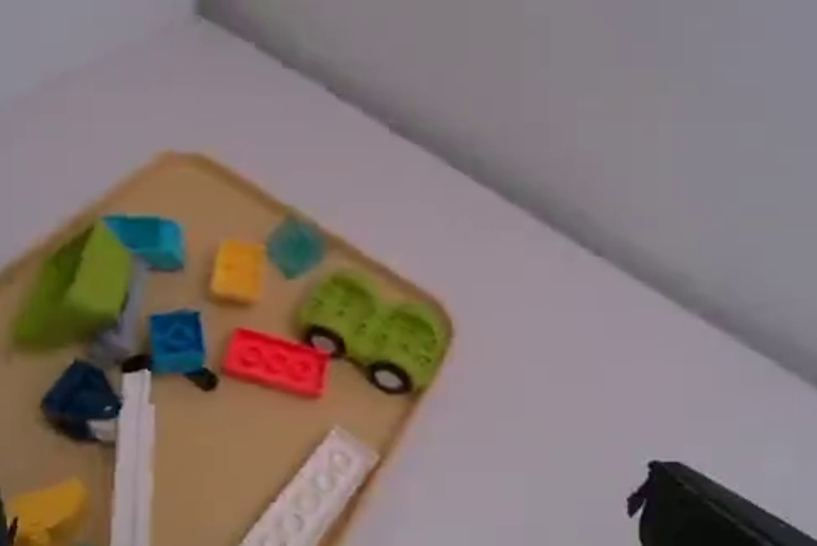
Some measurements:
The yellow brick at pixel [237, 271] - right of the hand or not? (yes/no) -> No
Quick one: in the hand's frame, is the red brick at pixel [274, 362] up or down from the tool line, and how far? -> 170mm down
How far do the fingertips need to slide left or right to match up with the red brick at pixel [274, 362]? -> 32mm to the left
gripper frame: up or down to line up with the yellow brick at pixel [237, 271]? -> Down
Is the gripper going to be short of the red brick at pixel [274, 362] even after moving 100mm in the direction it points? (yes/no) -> Yes
